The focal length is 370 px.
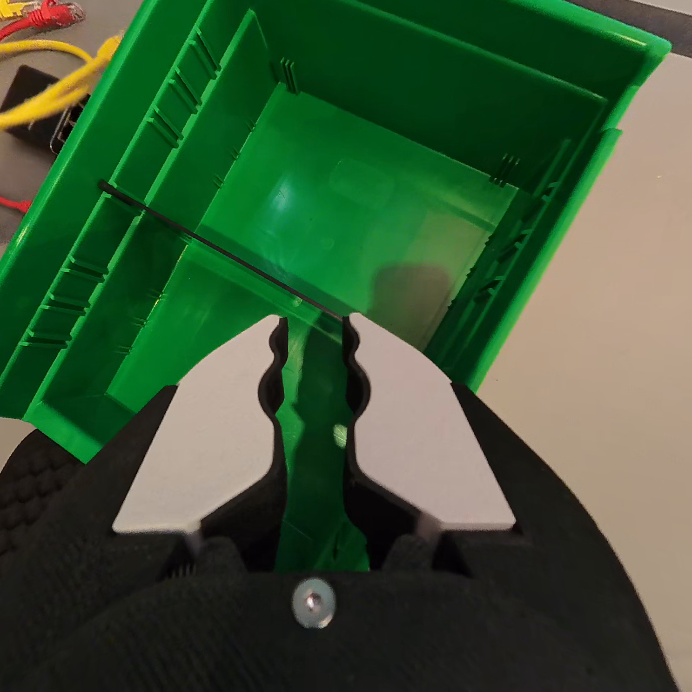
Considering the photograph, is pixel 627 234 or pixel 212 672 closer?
pixel 212 672

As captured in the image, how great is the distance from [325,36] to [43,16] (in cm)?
25.3

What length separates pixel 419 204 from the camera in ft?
0.81

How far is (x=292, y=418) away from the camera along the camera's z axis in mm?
250

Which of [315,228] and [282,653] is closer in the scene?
[282,653]

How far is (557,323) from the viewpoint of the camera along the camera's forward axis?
0.24 m

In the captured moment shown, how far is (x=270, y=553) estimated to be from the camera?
22.4 centimetres

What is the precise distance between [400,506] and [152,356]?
0.810ft

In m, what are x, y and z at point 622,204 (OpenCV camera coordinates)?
(0.166, -0.086, 0.240)

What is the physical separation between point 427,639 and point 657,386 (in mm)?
250

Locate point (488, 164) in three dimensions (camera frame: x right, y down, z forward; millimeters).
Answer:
(87, -112, 238)

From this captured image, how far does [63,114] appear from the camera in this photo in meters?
0.26

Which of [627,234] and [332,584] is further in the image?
[627,234]

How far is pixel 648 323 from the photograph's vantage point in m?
0.23

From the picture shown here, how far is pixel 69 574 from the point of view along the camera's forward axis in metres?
0.05

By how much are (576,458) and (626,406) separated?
4.2 cm

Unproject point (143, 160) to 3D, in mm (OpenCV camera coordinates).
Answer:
(-115, -104, 201)

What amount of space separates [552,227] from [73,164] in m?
0.21

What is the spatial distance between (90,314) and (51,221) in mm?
62

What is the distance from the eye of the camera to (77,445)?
21.4 cm

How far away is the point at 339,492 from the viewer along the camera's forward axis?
0.799ft
